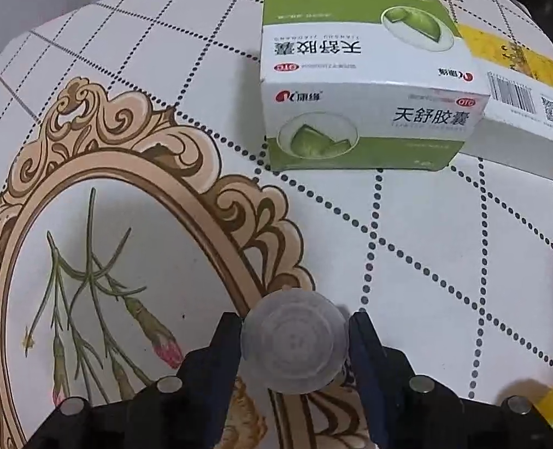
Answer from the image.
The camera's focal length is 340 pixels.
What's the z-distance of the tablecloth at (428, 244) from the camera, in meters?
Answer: It's about 0.137 meters away.
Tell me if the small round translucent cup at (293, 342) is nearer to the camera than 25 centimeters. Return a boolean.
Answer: True
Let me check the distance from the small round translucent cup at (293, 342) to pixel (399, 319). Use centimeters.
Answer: I get 4.4 centimeters.
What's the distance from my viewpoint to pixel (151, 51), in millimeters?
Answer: About 194 millimeters.
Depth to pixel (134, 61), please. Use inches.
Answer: About 7.6 inches from the camera.
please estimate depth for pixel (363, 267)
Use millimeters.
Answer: Approximately 135 millimeters.
